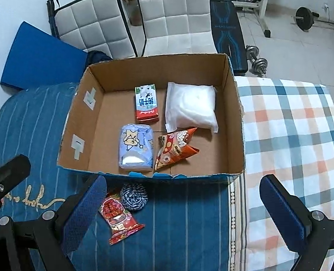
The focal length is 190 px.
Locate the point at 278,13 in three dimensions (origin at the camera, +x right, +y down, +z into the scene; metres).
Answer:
(1.350, -1.501, 1.599)

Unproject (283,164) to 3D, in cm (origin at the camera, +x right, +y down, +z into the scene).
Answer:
(25.5, 6.9, 34.9)

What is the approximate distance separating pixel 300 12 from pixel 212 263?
2427mm

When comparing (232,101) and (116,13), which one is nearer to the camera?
(232,101)

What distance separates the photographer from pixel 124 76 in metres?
0.435

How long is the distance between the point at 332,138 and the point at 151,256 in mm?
527

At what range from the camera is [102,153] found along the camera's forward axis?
1.399ft

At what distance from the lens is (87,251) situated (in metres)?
0.341

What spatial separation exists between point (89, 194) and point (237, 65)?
138.4 centimetres

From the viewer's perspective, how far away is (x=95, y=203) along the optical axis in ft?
0.315

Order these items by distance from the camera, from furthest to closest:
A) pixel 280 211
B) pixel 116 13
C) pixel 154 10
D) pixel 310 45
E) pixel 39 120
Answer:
pixel 310 45
pixel 154 10
pixel 116 13
pixel 39 120
pixel 280 211

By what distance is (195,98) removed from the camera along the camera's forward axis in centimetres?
37.5

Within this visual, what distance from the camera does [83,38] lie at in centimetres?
84.0

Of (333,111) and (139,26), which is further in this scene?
(139,26)

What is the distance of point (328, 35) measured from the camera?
1.393 meters

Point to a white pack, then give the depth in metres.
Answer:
(193, 106), 0.371 metres

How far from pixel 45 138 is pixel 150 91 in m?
0.340

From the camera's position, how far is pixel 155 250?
33.1 cm
